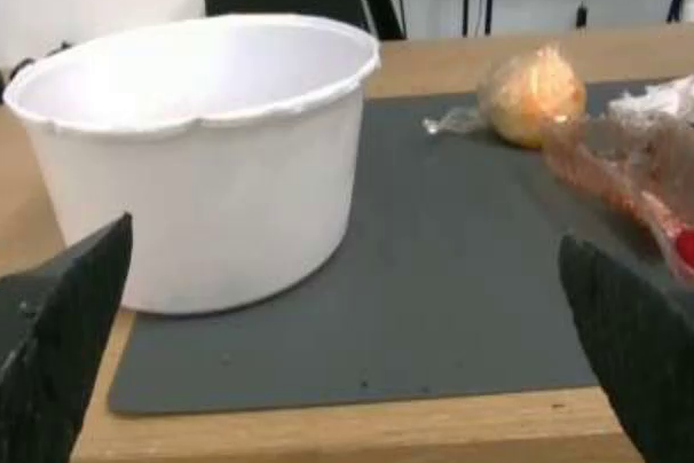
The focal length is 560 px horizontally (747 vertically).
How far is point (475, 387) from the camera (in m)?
0.270
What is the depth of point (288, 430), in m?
0.263
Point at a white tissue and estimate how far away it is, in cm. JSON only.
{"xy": [692, 101], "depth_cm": 47.2}
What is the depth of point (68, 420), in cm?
9.8
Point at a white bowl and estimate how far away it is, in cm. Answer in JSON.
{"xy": [211, 130], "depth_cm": 27.0}
